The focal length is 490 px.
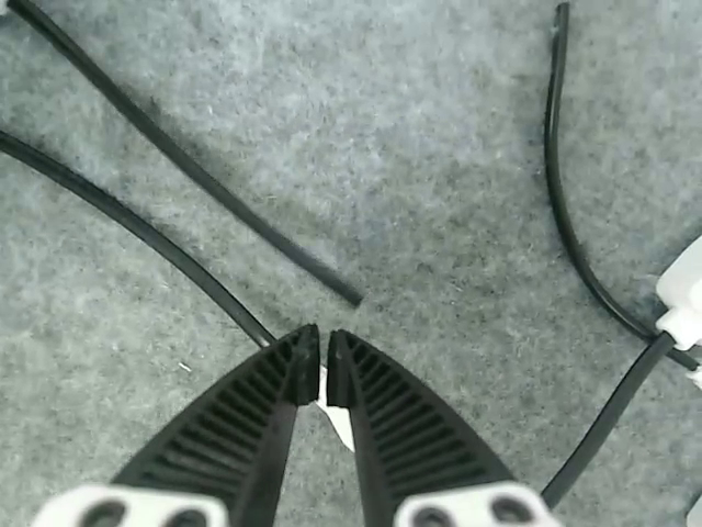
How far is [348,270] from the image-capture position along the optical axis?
0.519 feet

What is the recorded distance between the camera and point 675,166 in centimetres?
15.9

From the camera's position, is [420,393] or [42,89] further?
[42,89]

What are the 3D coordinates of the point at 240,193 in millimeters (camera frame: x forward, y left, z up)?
(155, 38, 22)

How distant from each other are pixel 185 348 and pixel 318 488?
0.06 m

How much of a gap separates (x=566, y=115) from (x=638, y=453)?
0.12 m

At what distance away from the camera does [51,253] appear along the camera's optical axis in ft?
0.50

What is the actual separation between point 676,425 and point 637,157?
0.298 feet

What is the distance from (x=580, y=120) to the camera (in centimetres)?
15.7

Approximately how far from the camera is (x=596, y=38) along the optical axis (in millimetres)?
154

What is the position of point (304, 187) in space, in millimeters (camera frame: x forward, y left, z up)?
(155, 18, 24)

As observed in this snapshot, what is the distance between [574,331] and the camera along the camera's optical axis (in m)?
0.16

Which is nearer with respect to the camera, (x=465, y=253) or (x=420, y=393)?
(x=420, y=393)

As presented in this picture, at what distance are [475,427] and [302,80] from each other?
4.90 inches

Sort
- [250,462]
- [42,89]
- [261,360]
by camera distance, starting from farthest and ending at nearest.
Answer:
[42,89]
[261,360]
[250,462]

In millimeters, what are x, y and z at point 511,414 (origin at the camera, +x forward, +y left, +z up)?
(164, -50, -50)

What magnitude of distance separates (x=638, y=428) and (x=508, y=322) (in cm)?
5.9

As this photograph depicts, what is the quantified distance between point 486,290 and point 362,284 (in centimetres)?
4.0

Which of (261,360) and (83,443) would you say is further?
(83,443)

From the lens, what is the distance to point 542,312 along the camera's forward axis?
0.530 feet

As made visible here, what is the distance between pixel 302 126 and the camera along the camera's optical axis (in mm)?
153

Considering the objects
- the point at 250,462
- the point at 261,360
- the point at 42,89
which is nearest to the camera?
the point at 250,462

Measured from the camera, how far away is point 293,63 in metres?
0.15
